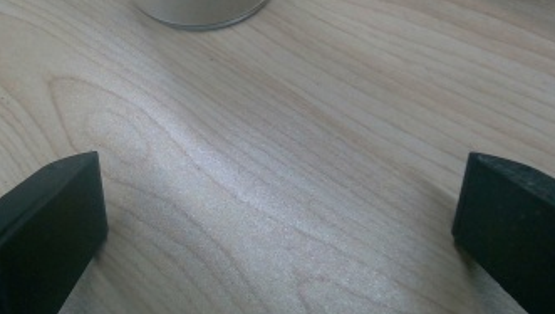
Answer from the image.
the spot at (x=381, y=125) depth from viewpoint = 11 cm
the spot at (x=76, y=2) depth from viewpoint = 13 cm
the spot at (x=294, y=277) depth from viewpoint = 9 cm
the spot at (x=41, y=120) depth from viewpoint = 11 cm
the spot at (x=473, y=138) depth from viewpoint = 11 cm
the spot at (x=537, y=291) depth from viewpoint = 7 cm
